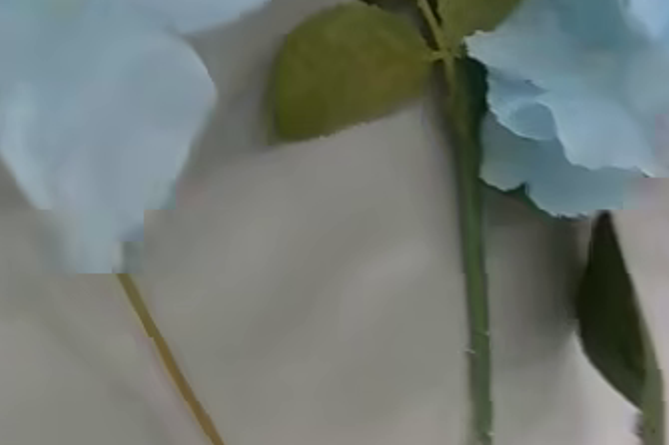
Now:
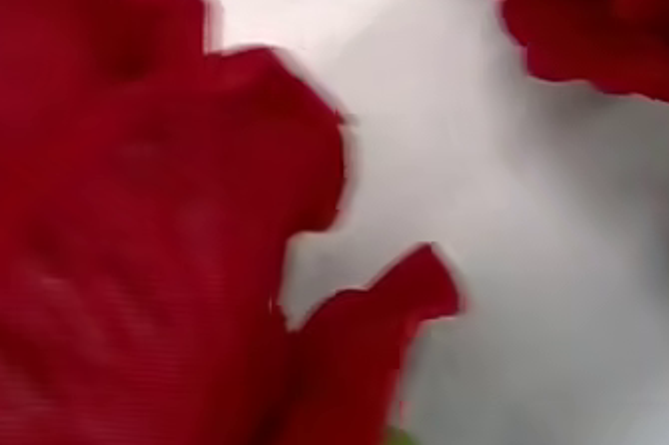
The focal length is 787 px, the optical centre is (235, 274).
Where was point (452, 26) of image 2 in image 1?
out of view
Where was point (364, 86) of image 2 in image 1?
out of view
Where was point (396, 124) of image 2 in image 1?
out of view
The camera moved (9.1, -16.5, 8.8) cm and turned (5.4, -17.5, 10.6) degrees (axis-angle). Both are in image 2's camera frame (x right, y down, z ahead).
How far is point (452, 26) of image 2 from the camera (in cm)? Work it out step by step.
In image 1: out of view, so can't triangulate
Depth by eye ≈ 12.3 cm
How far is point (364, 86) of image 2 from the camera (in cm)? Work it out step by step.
In image 1: out of view, so can't triangulate
Depth by eye ≈ 12.0 cm
